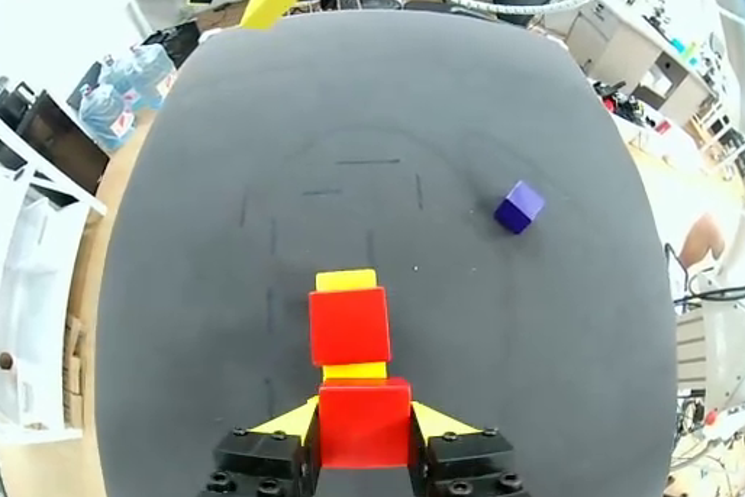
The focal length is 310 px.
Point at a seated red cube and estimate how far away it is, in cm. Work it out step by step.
Location: (350, 326)
Opposite edges: (346, 288), (351, 365)
Size in the image = √((351 - 346)² + (365 - 288)²) = 77 px
Actual size ≈ 3.0 cm
Distance = focal length · actual size / size in the image = 310 · 3.0 / 77 = 12.1 cm
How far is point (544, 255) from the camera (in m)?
0.247
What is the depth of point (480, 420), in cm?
21.5
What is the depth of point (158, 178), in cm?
27.7
